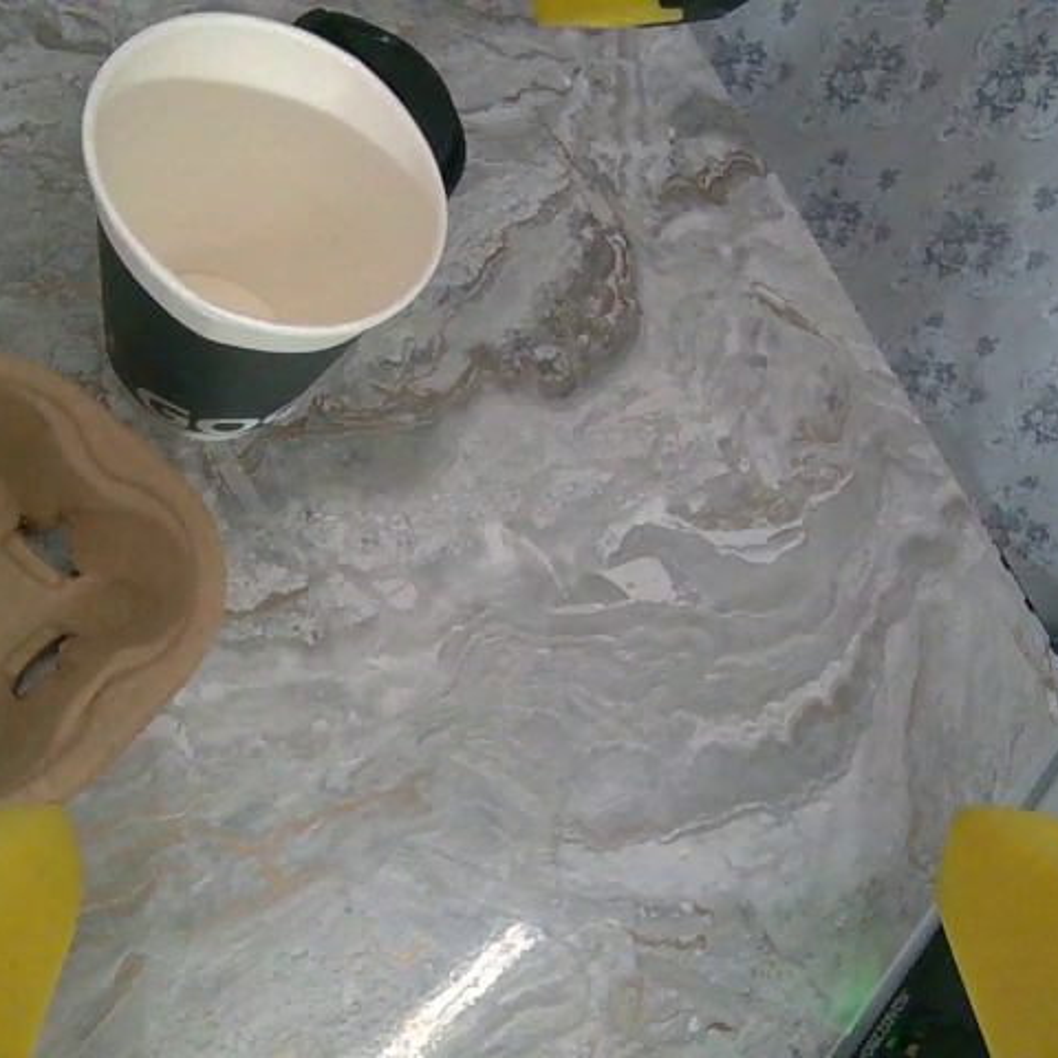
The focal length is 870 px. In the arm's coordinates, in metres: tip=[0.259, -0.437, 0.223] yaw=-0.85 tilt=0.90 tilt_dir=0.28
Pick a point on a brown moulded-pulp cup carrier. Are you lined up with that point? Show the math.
Brown moulded-pulp cup carrier: pixel (3, 578)
Going straight down, the gripper lands at: (195, 845)
Error right in the image ≈ -0.063 m
Error up in the image ≈ 0.071 m
Image right, in the arm's axes = (cos(yaw), sin(yaw)) = (cos(-0.85), sin(-0.85)) = (0.660, -0.751)
Image up, in the arm's axes = (-sin(yaw), cos(yaw)) = (0.751, 0.660)
Move = error right · image right + error up · image up = -0.063 · (0.660, -0.751) + 0.071 · (0.751, 0.660) = (0.012, 0.094) m
Goal = tip + move = (0.259, -0.437) + (0.012, 0.094) = (0.271, -0.343) m
Distance to move = √(0.012² + 0.094²) = 0.095 m
Lined up (within 0.02 m)? 0.095 ≥ 0.02, so no
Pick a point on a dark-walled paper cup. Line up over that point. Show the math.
Dark-walled paper cup: pixel (212, 369)
Going straight down, the gripper lands at: (195, 845)
Error right in the image ≈ -0.022 m
Error up in the image ≈ 0.115 m
Image right, in the arm's axes = (cos(yaw), sin(yaw)) = (cos(-0.85), sin(-0.85)) = (0.660, -0.751)
Image up, in the arm's axes = (-sin(yaw), cos(yaw)) = (0.751, 0.660)
Move = error right · image right + error up · image up = -0.022 · (0.660, -0.751) + 0.115 · (0.751, 0.660) = (0.072, 0.092) m
Goal = tip + move = (0.259, -0.437) + (0.072, 0.092) = (0.331, -0.345) m
Distance to move = √(0.072² + 0.092²) = 0.117 m
Lined up before the move (within 0.02 m)? 0.117 ≥ 0.02, so no
